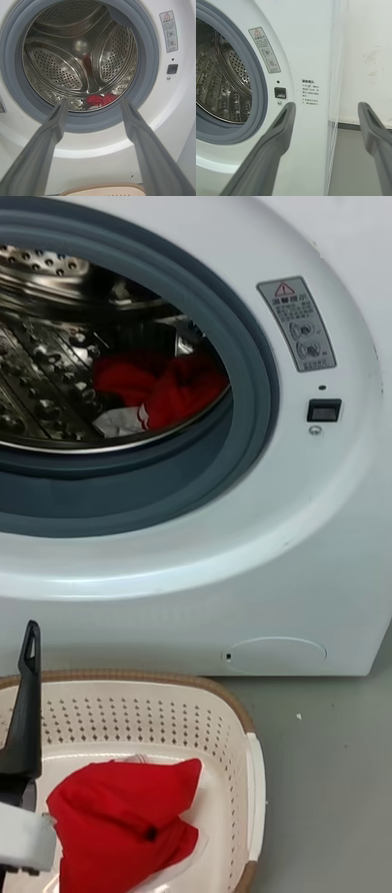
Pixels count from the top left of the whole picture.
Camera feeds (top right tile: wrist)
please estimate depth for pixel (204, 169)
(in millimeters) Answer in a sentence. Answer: Relative to the camera, pixel (204, 169) sits at a depth of 502 millimetres.
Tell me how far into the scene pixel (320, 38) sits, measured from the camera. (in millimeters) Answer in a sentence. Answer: Judging by eye, pixel (320, 38) is 239 millimetres from the camera.
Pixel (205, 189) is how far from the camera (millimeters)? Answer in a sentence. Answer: Seen from the camera, pixel (205, 189) lies at a depth of 557 millimetres.
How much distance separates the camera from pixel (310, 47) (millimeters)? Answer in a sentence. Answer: Pixel (310, 47) lies at roughly 250 millimetres from the camera.
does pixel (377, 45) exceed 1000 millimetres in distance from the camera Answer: no
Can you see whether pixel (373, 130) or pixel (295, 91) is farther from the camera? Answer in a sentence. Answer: In terms of distance to the camera, between pixel (373, 130) and pixel (295, 91) the larger belongs to pixel (295, 91).
